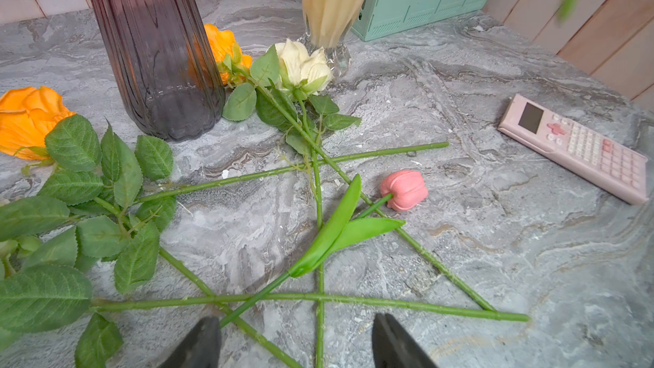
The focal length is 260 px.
In the gripper's camera frame, the direction toward the purple vase at (154, 37) is up.
Only counting the approach direction, the purple vase at (154, 37) is forward of the fingertip plane by 16.7 centimeters.
The left-right offset of the purple vase at (154, 37) with respect to the end effector is 11.1 centimeters left.
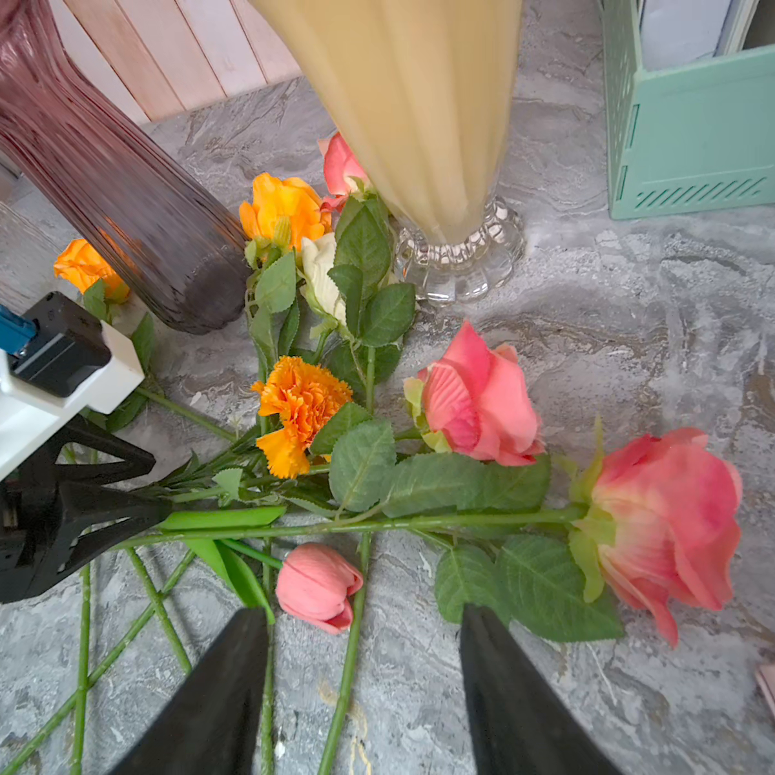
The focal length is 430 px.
Only counting the approach direction, the large pink rose at (664, 523) is forward of the fingertip plane by 5.5 centimeters.
The left-right offset of the large pink rose at (664, 523) with respect to the end effector is 10.5 centimeters right.
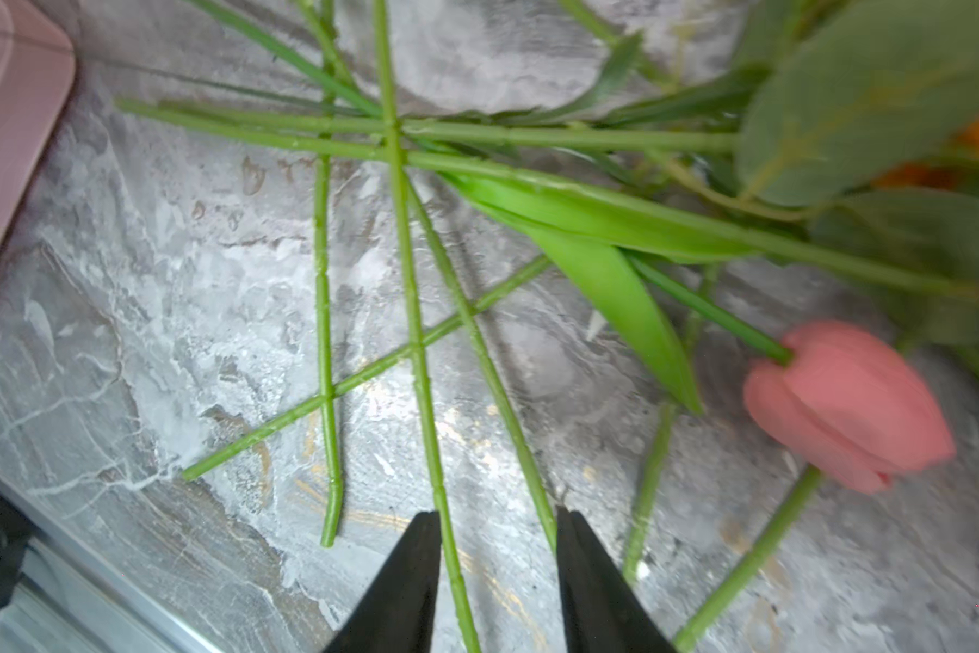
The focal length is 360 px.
Only counting the approach direction, the pink tulip at (848, 400) is forward of the fingertip plane by 1.6 centimeters.
The left-right offset of the pink tulip at (848, 400) with respect to the end effector is 9.1 centimeters right.
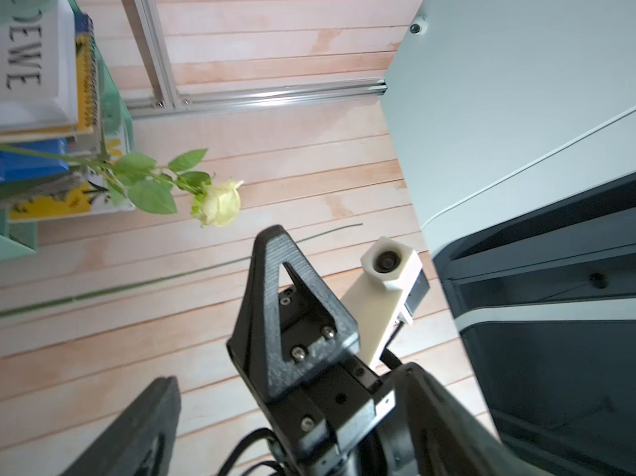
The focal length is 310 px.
Only counting the approach direction, the cream rose at (219, 208) is forward of the fingertip plane by 30.8 centimeters.
The left-right offset of the cream rose at (219, 208) with respect to the end effector is 9.7 centimeters left.
